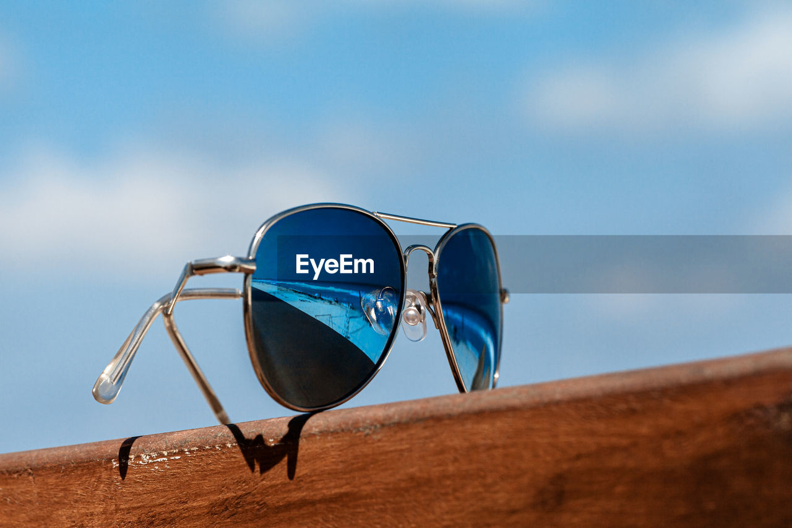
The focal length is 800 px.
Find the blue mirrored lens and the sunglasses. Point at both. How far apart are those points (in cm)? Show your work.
Blue mirrored lens: pixel (324, 302), depth ≈ 21.7 cm
Sunglasses: pixel (340, 305), depth ≈ 22.1 cm
Offset in the image plane ≈ 0.4 cm
Depth offset = 22.1 - 21.7 = 0.4 cm
Distance = √(offset in the image plane² + depth offset²) = √(0.4² + 0.4²) = 0.6 cm
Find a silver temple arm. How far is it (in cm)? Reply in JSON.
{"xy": [166, 308], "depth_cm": 21.4}
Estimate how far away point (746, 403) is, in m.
0.13
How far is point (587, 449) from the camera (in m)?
0.14
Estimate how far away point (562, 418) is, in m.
0.14
